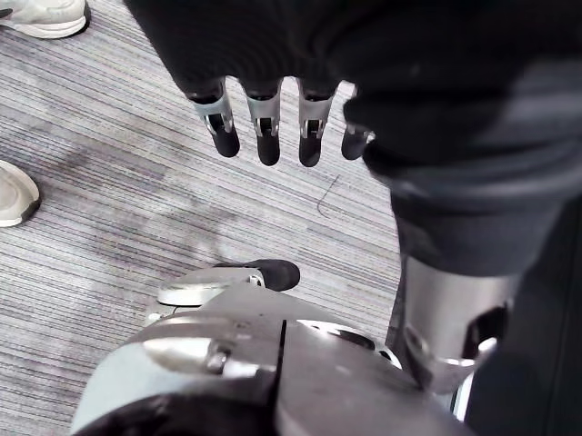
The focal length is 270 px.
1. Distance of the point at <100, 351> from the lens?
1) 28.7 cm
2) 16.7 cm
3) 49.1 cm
3
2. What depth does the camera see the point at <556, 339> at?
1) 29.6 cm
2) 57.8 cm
2
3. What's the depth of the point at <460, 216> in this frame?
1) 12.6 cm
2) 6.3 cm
2
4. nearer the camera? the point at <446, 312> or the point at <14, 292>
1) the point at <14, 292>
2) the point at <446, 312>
2
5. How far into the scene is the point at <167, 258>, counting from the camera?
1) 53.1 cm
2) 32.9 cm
1
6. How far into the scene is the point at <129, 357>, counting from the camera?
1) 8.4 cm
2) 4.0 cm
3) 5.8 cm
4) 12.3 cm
1
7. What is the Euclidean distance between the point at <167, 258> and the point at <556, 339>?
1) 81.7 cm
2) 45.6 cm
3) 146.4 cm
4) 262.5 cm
1
